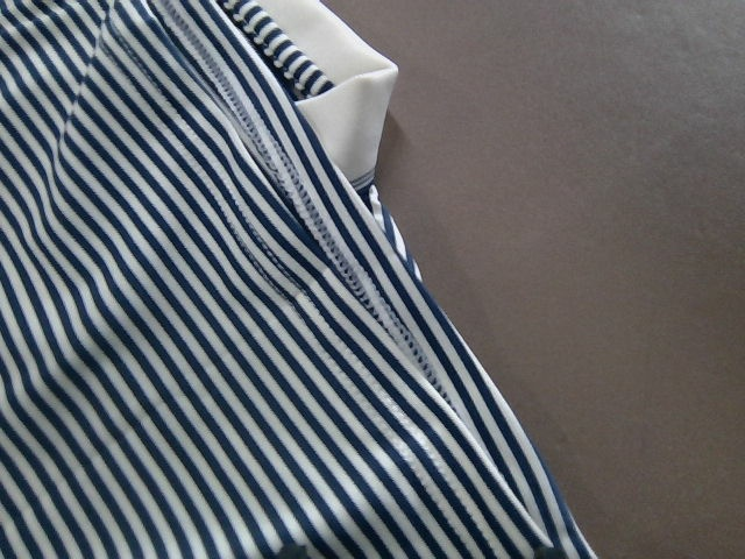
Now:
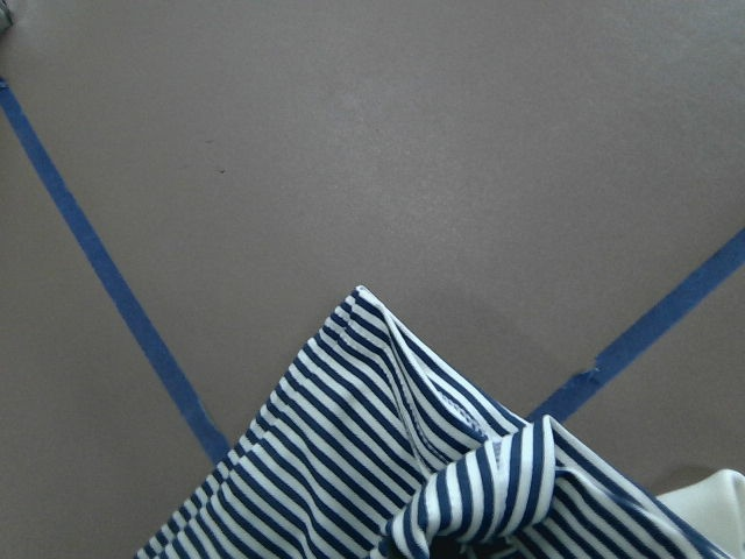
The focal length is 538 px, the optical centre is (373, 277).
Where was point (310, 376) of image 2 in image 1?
out of view
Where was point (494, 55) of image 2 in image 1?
out of view
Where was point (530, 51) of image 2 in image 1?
out of view
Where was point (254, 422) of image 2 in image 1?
out of view
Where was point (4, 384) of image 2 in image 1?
out of view
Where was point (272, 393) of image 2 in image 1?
out of view
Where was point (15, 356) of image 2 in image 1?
out of view
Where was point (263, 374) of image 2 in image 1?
out of view
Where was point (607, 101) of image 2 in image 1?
out of view
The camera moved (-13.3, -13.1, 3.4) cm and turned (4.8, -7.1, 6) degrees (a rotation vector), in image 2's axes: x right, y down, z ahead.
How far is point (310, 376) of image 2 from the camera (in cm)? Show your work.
Same point in image 1: out of view, so can't triangulate
Estimated depth ≈ 21.6 cm
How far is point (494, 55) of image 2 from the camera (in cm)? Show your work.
Same point in image 1: out of view, so can't triangulate
Estimated depth ≈ 27.0 cm
